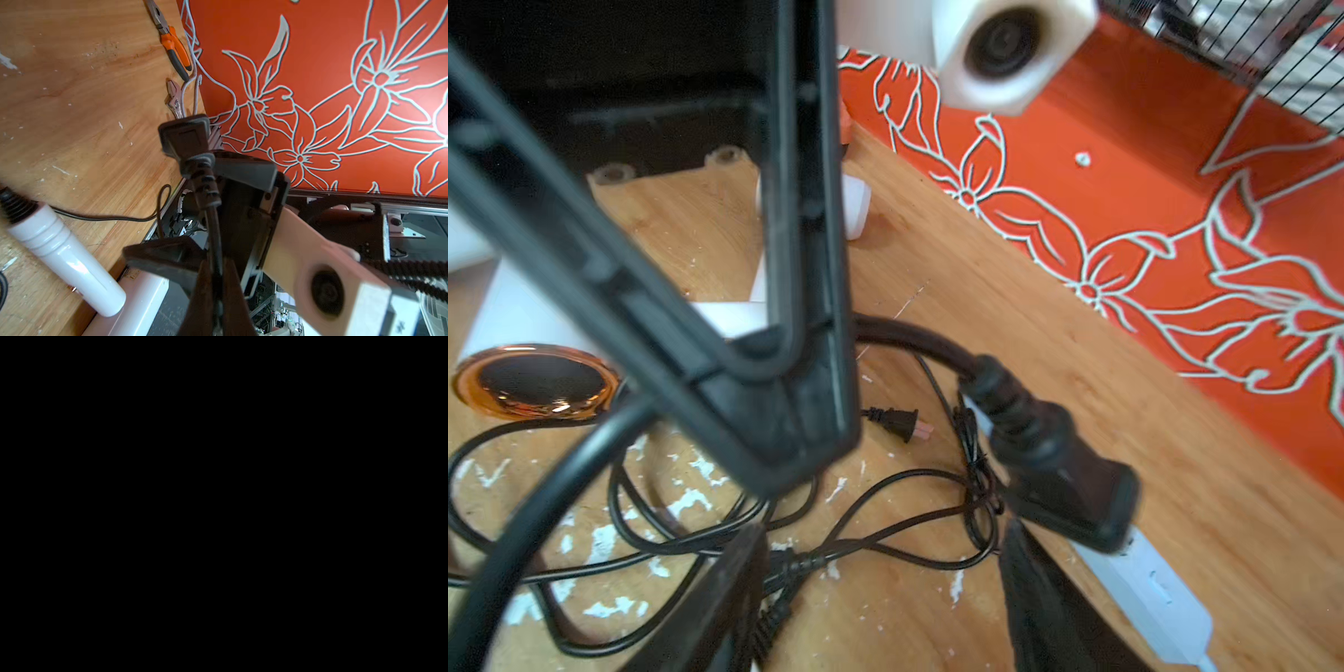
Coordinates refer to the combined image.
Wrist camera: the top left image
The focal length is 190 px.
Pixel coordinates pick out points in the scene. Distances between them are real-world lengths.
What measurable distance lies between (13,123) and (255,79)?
0.518m

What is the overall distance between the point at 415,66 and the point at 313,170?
0.352 metres

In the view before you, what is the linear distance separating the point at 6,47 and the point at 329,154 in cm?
71.6

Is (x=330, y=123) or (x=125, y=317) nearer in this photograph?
(x=125, y=317)

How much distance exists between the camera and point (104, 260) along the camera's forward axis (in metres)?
0.275

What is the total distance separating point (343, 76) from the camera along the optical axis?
0.480 meters

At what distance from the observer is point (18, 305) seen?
0.189 metres

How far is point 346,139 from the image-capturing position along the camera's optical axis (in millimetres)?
577

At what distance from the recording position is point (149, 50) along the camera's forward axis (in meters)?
0.344

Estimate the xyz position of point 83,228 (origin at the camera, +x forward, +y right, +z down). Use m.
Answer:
(0.245, -0.187, 0.075)

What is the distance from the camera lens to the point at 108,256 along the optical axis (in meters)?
0.282

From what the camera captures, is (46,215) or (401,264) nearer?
(401,264)

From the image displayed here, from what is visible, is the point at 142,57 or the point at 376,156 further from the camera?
the point at 376,156

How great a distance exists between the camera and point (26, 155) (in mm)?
188

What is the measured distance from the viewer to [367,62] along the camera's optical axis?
450 mm

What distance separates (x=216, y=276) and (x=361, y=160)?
67.6 centimetres

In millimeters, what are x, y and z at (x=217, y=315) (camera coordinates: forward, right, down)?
(77, -3, 56)

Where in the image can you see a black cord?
(213,226)
